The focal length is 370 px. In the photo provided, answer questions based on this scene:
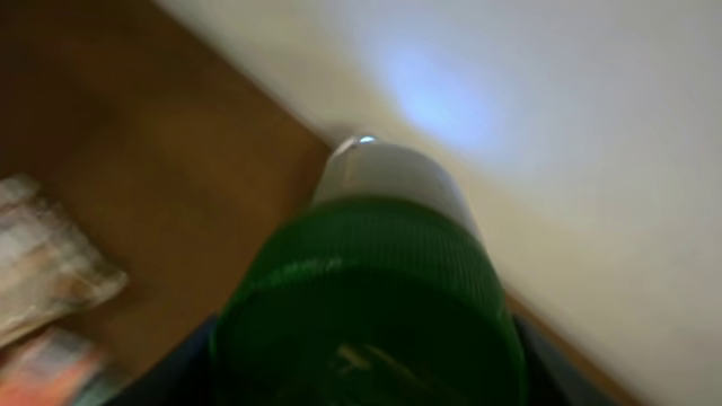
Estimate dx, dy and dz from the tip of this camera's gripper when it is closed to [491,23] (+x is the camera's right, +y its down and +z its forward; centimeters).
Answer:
(10.1, -17.0, 17.9)

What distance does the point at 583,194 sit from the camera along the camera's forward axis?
32.5 cm

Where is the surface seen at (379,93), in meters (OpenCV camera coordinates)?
(0.023, -0.114, 0.383)

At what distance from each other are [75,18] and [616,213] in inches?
25.04

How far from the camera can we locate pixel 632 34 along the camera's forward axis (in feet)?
0.76

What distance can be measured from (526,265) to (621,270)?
3.76 inches

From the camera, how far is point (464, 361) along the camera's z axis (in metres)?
0.07

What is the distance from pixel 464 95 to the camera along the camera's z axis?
328 mm

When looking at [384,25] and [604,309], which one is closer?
[384,25]

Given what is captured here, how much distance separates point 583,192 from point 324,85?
28.9 centimetres

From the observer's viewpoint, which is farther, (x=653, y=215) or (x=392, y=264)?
(x=653, y=215)

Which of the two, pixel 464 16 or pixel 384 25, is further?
pixel 384 25

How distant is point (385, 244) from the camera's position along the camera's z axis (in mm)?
68

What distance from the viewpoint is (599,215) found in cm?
32.9

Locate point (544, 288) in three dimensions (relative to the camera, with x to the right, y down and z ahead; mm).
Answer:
(225, 104, 439)

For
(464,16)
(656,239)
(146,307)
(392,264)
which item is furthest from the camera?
(146,307)

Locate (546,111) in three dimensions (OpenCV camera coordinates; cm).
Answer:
(15.3, -7.4, 29.4)

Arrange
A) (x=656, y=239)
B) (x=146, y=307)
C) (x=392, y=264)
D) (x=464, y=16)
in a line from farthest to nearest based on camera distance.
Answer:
(x=146, y=307)
(x=656, y=239)
(x=464, y=16)
(x=392, y=264)

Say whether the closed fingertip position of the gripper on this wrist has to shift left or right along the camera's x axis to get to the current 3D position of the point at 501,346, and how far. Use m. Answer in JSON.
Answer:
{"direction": "right", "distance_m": 0.026}

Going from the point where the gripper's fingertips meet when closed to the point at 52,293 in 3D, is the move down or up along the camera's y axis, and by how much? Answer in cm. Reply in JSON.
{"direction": "down", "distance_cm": 4.2}

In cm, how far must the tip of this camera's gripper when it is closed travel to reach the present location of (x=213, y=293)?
31.4

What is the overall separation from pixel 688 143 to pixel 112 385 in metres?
0.49

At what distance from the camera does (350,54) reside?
0.37 m

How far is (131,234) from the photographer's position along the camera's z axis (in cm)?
36.6

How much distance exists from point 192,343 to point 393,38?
0.32 m

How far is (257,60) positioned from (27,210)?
0.29 m

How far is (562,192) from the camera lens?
336mm
